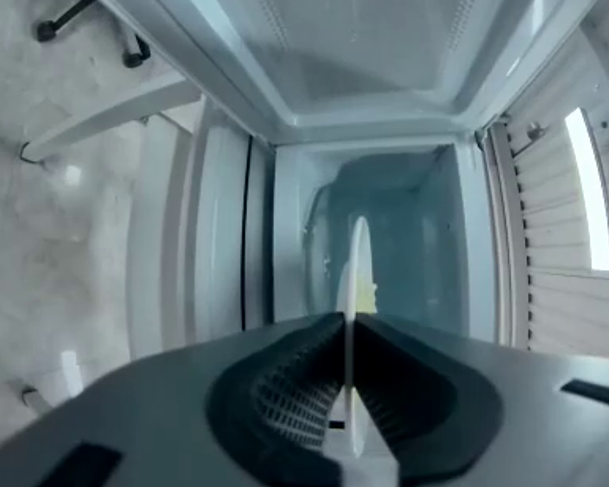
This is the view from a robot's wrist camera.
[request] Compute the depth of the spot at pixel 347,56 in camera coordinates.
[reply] About 0.113 m
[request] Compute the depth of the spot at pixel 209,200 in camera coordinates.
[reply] About 0.195 m
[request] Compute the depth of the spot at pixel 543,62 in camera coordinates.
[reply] About 0.072 m
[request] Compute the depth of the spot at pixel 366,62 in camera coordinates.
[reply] About 0.116 m
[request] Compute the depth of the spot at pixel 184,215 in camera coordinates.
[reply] About 0.229 m
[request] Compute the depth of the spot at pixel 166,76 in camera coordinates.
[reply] About 0.243 m
